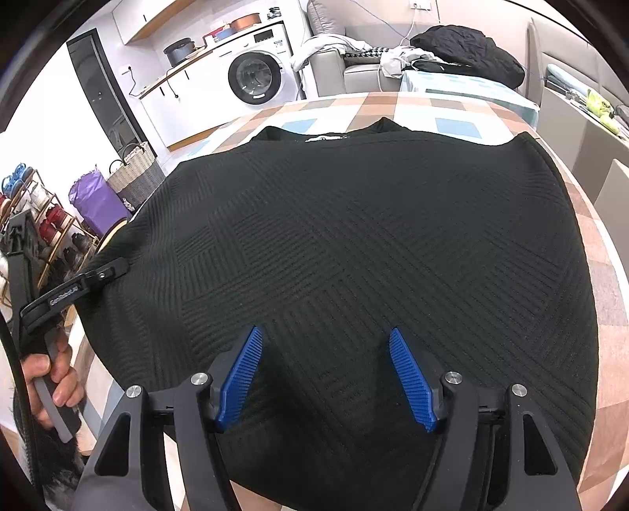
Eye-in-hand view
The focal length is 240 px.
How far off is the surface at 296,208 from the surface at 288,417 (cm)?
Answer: roughly 14.6 centimetres
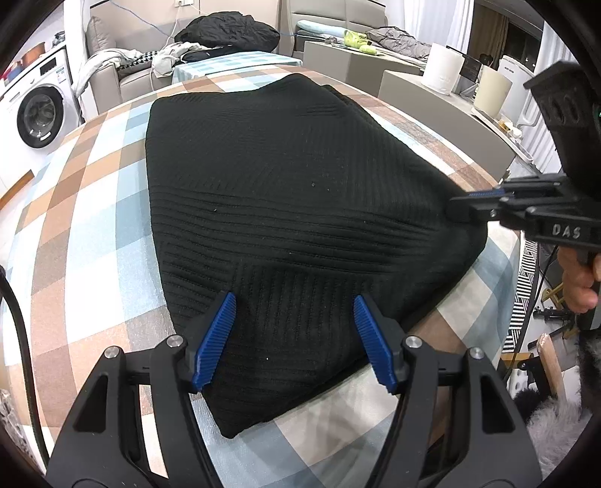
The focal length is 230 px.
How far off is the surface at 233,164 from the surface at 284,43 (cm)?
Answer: roughly 315.3 centimetres
